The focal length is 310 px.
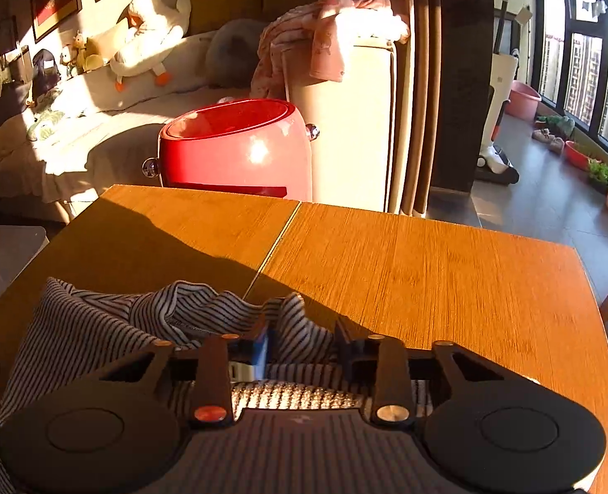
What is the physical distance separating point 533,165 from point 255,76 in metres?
1.790

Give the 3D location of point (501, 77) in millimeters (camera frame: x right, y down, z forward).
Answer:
(924, -793, 1071)

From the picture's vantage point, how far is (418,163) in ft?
2.794

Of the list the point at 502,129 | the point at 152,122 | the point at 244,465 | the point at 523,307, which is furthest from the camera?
the point at 502,129

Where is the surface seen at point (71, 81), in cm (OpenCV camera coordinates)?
(-149.3, -107.4, 135.3)

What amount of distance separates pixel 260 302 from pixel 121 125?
1.092 meters

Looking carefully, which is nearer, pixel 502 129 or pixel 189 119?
pixel 189 119

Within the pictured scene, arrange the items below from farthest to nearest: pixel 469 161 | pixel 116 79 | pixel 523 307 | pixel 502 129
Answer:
pixel 502 129 → pixel 116 79 → pixel 469 161 → pixel 523 307

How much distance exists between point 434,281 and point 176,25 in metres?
1.585

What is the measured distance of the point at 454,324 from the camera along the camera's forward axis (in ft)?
0.565

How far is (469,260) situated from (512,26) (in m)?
3.840

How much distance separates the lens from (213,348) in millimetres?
84

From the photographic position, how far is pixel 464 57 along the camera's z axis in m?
0.851

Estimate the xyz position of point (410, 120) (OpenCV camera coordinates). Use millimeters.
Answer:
(292, -346, 765)

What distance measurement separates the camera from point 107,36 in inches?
48.98

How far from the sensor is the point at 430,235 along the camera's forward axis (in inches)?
9.38

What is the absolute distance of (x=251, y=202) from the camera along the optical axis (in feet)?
0.955

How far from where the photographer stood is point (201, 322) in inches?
6.06

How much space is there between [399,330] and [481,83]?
3.811ft

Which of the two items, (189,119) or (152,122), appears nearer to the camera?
(189,119)

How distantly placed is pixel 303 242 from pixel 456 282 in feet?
0.393

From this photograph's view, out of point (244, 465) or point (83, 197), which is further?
point (83, 197)

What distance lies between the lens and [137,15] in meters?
1.170
